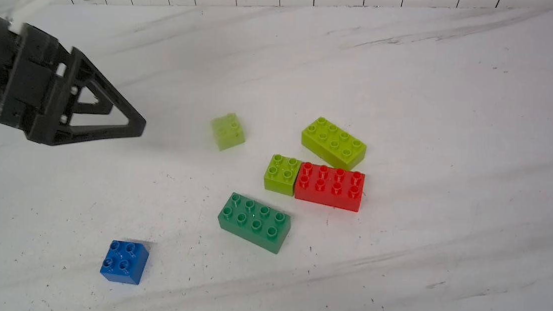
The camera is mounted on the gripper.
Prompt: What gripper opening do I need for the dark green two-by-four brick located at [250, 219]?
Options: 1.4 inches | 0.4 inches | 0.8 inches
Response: 1.4 inches

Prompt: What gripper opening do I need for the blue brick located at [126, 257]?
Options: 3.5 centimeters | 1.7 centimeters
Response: 3.5 centimeters

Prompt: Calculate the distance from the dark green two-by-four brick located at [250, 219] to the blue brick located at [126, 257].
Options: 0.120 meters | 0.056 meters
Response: 0.120 meters

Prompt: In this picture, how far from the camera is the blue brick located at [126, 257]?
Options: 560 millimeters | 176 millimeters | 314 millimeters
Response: 314 millimeters

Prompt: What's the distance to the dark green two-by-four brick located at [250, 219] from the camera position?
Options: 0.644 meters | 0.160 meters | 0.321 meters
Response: 0.321 meters

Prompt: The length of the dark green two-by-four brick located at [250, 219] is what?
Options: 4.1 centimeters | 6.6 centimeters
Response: 6.6 centimeters

